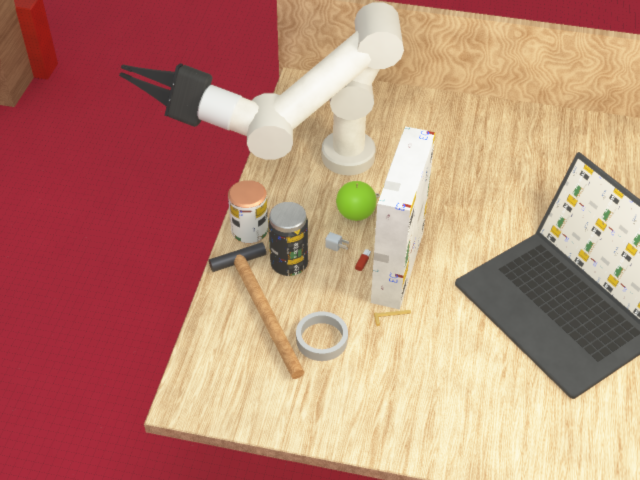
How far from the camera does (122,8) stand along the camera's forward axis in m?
3.59

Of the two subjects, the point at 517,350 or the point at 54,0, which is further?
the point at 54,0

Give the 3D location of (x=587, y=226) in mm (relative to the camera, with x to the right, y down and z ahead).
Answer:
(504, -25, 1861)

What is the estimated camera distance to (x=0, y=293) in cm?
270.1

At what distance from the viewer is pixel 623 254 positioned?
181.0 cm

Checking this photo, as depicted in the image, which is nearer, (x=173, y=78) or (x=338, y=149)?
(x=173, y=78)

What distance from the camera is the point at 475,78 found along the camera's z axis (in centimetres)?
223.2

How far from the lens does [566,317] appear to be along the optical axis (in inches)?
71.64

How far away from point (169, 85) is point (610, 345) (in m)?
0.96

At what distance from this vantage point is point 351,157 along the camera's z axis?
6.799 feet

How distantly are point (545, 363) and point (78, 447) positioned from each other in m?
1.20

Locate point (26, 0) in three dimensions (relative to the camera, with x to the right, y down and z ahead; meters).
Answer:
(-0.932, -0.761, 3.135)

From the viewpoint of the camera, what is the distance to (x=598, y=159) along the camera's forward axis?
2.12m

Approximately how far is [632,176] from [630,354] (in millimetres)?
479

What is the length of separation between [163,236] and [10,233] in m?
0.44

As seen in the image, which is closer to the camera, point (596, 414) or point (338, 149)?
point (596, 414)

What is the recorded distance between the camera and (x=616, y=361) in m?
1.76
